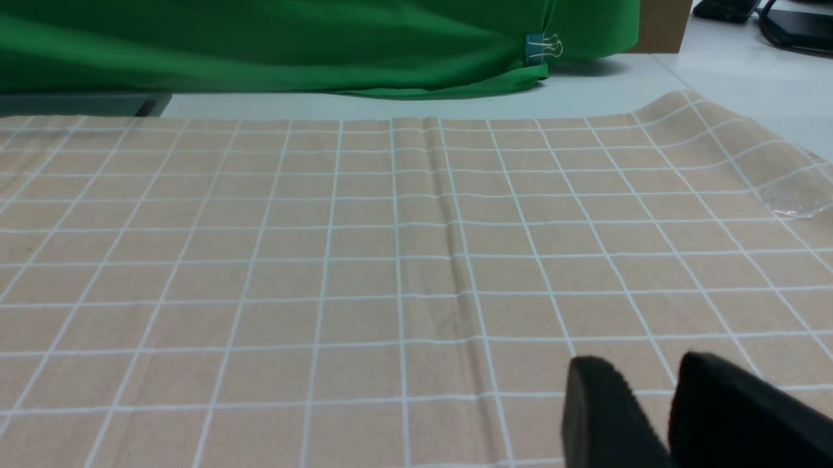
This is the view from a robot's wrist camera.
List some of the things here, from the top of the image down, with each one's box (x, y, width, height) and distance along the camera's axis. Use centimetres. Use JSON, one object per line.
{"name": "green cloth", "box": [0, 0, 639, 98], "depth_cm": 52.8}
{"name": "beige checkered tablecloth", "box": [0, 92, 833, 376], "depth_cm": 32.7}
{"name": "clear plastic object", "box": [744, 143, 89, 75], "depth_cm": 38.1}

